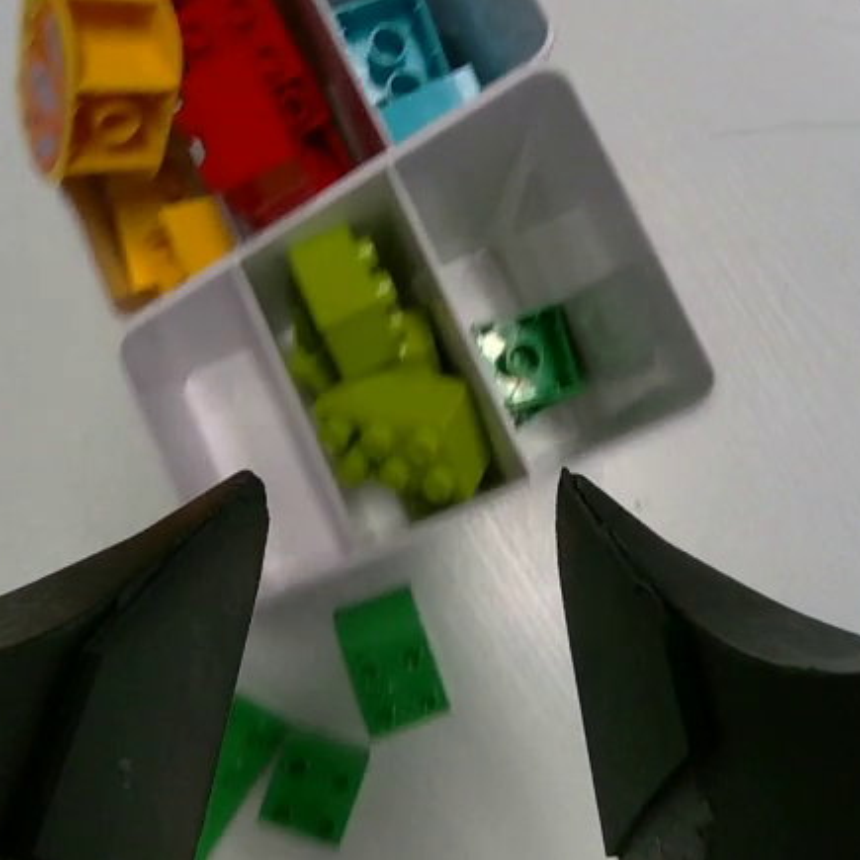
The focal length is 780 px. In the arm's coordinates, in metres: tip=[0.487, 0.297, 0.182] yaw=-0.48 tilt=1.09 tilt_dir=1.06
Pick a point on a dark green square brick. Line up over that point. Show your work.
Dark green square brick: pixel (317, 777)
Spot straight below the gripper: (405, 519)
Error right in the picture ≈ -0.029 m
Error up in the picture ≈ -0.089 m
Picture right, in the arm's axes = (cos(yaw), sin(yaw)) = (cos(-0.48), sin(-0.48)) = (0.887, -0.462)
Picture up, in the arm's axes = (-sin(yaw), cos(yaw)) = (0.462, 0.887)
Move = error right × picture right + error up × picture up = -0.029 × (0.887, -0.462) + (-0.089) × (0.462, 0.887) = (-0.067, -0.066) m
New position = tip + move = (0.487, 0.297) + (-0.067, -0.066) = (0.420, 0.231) m
Length of the move = √((-0.067)² + (-0.066)²) = 0.094 m
Already lined up (within 0.02 m)? 0.094 ≥ 0.02, so no
